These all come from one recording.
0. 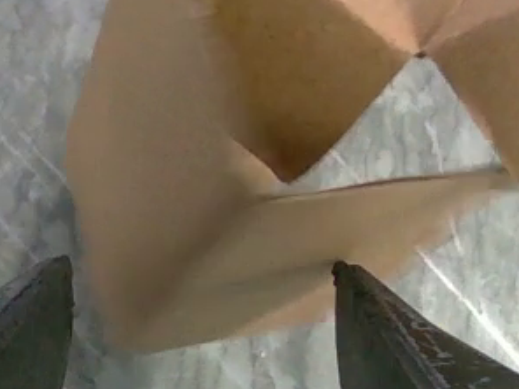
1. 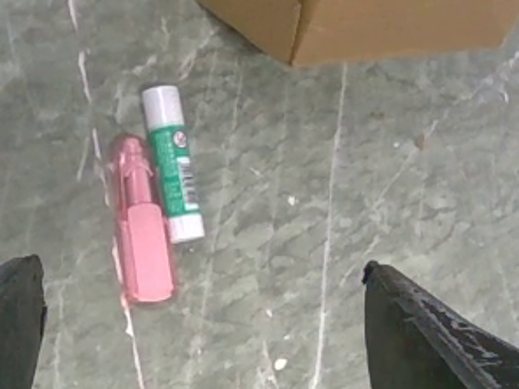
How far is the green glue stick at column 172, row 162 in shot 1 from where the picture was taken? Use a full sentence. The camera's distance to the green glue stick at column 172, row 162 in shot 1 comes out to 39.2 centimetres.
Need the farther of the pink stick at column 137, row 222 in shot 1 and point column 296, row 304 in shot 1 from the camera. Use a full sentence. Comparing the pink stick at column 137, row 222 in shot 1 with point column 296, row 304 in shot 1, the object at greater depth is point column 296, row 304 in shot 1.
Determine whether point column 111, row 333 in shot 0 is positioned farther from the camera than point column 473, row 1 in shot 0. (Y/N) Y
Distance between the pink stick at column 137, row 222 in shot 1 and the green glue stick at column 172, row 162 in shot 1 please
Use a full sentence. Going straight from the pink stick at column 137, row 222 in shot 1 to the green glue stick at column 172, row 162 in shot 1 covers 3.7 centimetres.
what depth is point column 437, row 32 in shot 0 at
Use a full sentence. The estimated depth of point column 437, row 32 in shot 0 from the camera is 10.8 centimetres.
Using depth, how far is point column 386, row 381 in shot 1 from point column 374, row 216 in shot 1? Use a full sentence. The direct distance between point column 386, row 381 in shot 1 and point column 374, row 216 in shot 1 works out to 36.3 centimetres.
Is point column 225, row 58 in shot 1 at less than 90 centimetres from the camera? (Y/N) Y
